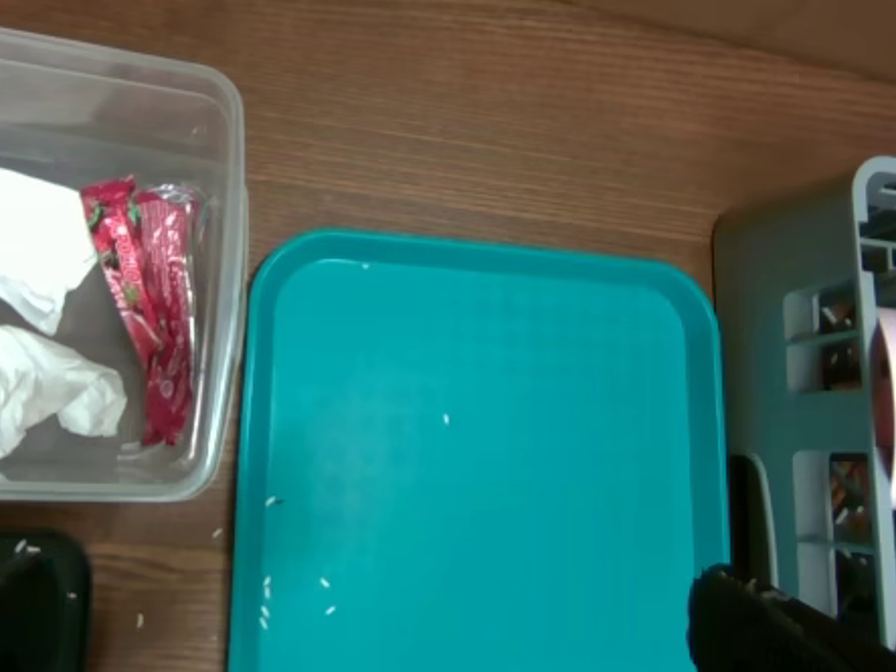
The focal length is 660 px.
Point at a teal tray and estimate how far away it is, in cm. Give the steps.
Pixel: (484, 438)
Endpoints: (239, 473), (724, 495)
Span in pixels = √((724 - 239)² + (495 - 473)²) = 485 px
Real span ≈ 29.9 cm
Distance = focal length × real span / span in pixels = 660 × 29.9 / 485 = 40.7 cm
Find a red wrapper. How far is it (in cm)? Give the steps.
Pixel: (146, 221)
Endpoints: (139, 190), (191, 399)
Span in pixels = √((191 - 139)² + (399 - 190)²) = 215 px
Real span ≈ 11.0 cm
Distance = focal length × real span / span in pixels = 660 × 11.0 / 215 = 33.8 cm
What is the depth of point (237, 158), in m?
0.274
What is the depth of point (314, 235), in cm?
37.6
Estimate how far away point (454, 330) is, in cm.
39.9
